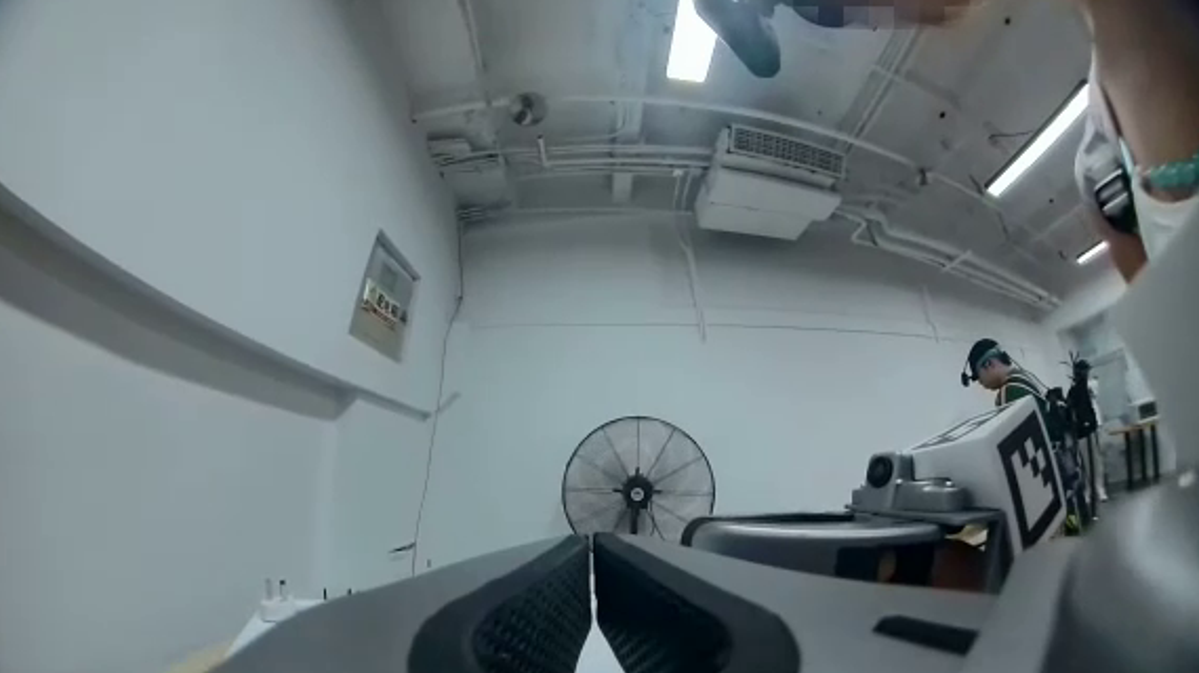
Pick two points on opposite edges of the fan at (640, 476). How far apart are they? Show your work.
Actual size: about 76.9 cm
Endpoints: (565, 471), (714, 482)
Apparent size = sqrt((714 - 565)^2 + (482 - 471)^2) = 149 px
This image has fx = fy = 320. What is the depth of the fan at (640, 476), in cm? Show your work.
Distance from the camera = focal length * actual size / apparent size = 320 * 76.9 / 149 = 165.2 cm
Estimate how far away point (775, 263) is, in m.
2.20
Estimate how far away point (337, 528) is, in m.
1.07
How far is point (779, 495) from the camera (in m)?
1.72
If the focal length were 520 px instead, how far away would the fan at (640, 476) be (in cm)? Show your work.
Distance from the camera = focal length * actual size / apparent size = 520 * 76.9 / 149 = 268.4 cm
